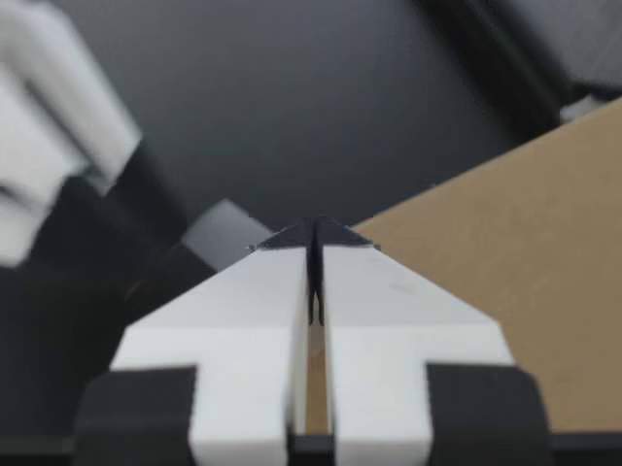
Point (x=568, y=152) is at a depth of 18.9 cm.
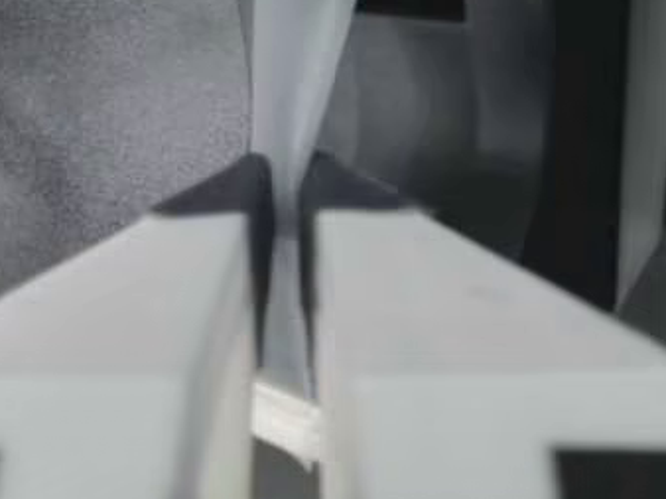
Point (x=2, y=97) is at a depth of 30.3 cm.
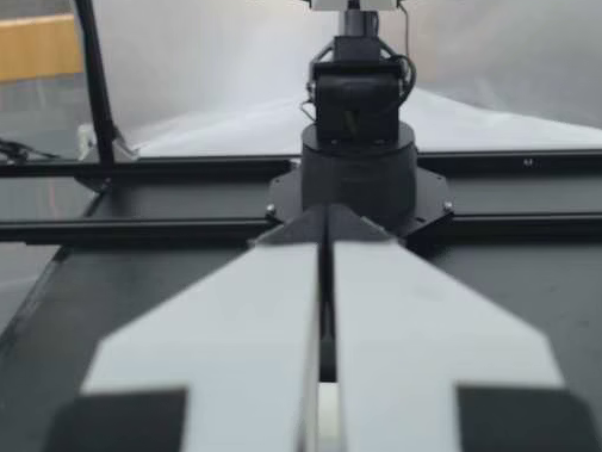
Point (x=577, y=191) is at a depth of 88.7 cm.
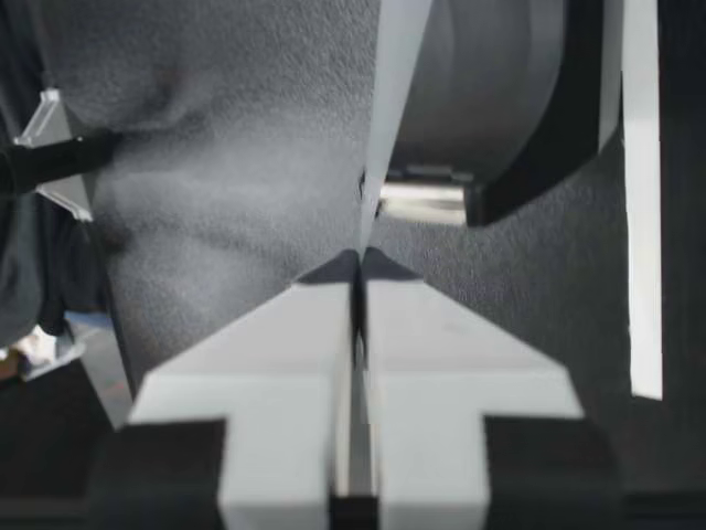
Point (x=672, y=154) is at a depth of 18.9 cm.
